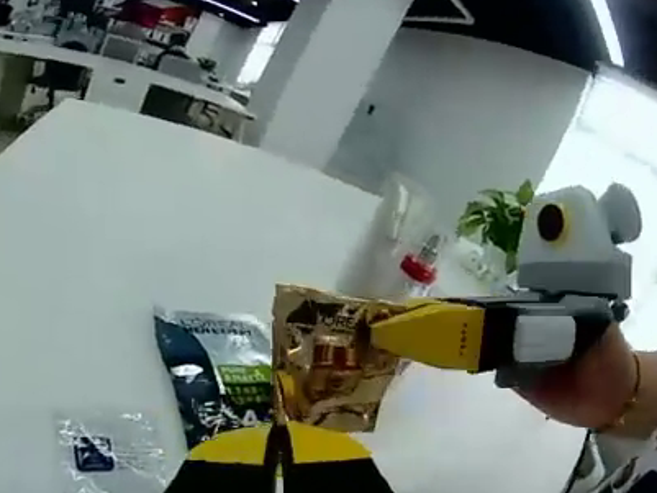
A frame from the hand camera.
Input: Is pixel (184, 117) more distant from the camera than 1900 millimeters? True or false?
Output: true
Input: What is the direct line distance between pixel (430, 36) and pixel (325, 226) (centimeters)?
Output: Straight line: 331.0 centimeters.
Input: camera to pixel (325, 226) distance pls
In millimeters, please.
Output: The depth is 698 millimeters.
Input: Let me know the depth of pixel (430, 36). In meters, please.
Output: 2.987 meters.
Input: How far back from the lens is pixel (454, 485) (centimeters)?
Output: Pixel (454, 485) sits about 25.0 centimeters away.
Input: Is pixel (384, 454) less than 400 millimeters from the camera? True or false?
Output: true
